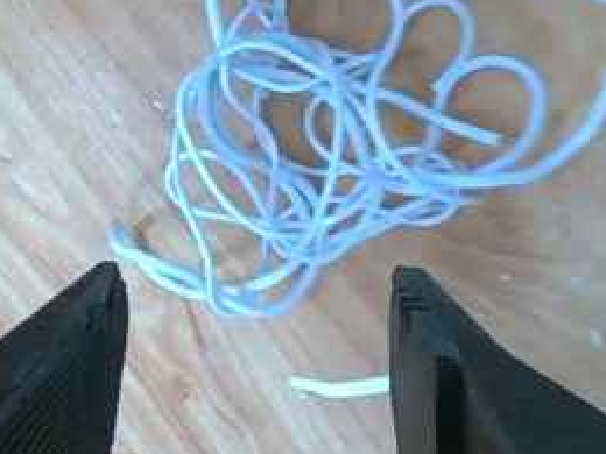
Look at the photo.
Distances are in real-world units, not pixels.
Question: Distance from the spot at pixel [150, 371] to the spot at pixel [318, 57]? Reply in plain English.
Answer: The spot at pixel [318, 57] and the spot at pixel [150, 371] sit about 9.0 centimeters from each other.

Question: Distance from the spot at pixel [294, 201] to the spot at pixel [313, 150]? Reply in plain English.
Answer: The spot at pixel [313, 150] and the spot at pixel [294, 201] sit about 1.3 centimeters from each other.

Question: Distance from the spot at pixel [350, 445] to the spot at pixel [255, 36]? Reply in plain English.
Answer: The spot at pixel [255, 36] and the spot at pixel [350, 445] sit about 10.2 centimeters from each other.

